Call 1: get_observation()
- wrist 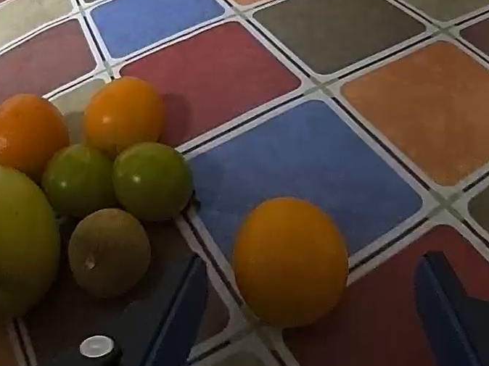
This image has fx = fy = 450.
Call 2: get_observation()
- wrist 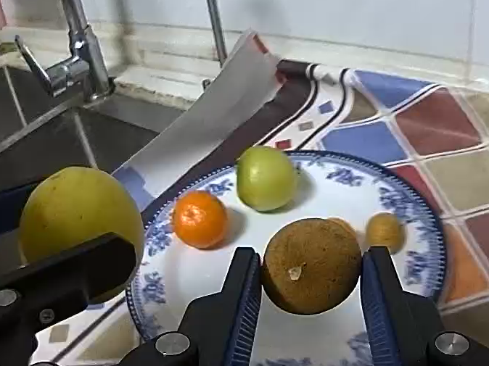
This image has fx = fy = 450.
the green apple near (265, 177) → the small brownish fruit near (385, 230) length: 3.7 inches
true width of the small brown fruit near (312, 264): 1.0 inches
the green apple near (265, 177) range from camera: 12.7 inches
